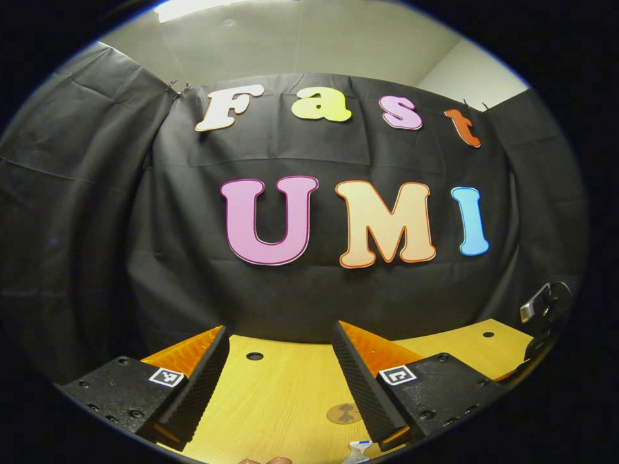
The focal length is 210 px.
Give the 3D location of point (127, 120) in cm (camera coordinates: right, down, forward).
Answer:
(-69.2, -52.6, 45.2)

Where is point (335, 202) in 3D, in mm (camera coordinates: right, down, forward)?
(79, -101, 605)

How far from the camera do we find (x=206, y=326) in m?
0.582

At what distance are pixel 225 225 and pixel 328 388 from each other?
2.005ft

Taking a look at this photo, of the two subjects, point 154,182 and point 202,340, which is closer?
point 202,340

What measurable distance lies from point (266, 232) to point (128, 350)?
0.889 metres

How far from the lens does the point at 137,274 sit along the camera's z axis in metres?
0.560

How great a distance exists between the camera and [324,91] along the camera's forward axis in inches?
25.80

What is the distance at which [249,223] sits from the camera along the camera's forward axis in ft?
1.956

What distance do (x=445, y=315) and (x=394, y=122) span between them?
0.828 metres

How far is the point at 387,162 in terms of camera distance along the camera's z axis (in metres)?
0.624

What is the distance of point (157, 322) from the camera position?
555mm

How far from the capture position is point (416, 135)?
2.096 feet

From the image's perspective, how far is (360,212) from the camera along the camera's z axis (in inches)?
23.70

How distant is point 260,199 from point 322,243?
0.238m

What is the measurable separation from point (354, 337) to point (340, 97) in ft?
2.864

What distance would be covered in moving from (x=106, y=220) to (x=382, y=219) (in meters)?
0.934

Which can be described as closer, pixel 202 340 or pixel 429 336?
pixel 202 340

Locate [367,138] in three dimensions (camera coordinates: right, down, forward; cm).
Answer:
(21.1, -36.6, 63.2)

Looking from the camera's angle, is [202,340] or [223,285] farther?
[223,285]

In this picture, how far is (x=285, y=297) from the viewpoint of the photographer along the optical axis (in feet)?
1.939
